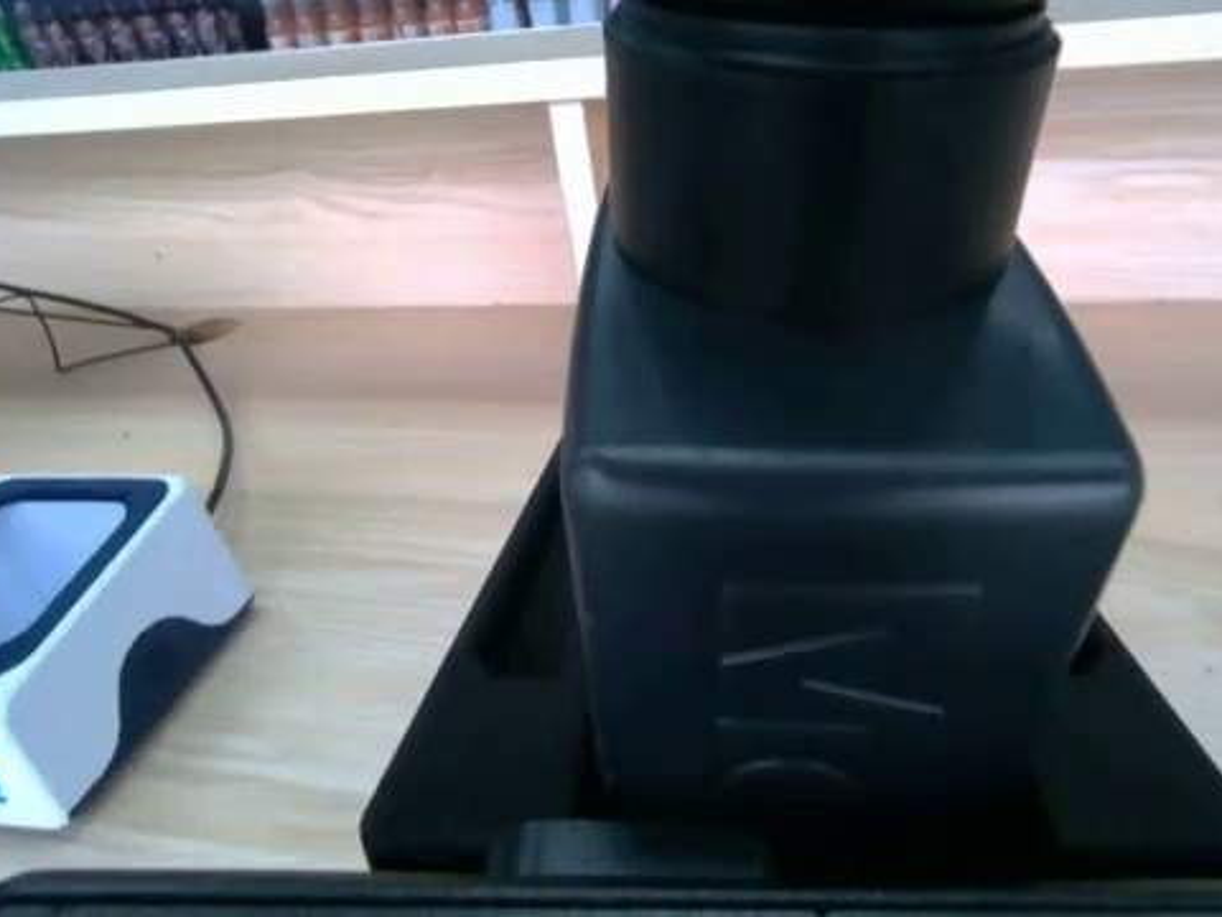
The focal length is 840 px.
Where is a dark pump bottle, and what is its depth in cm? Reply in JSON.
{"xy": [851, 482], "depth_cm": 5.3}
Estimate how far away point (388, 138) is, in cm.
52.5
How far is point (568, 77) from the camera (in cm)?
37.3
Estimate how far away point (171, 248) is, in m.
0.61
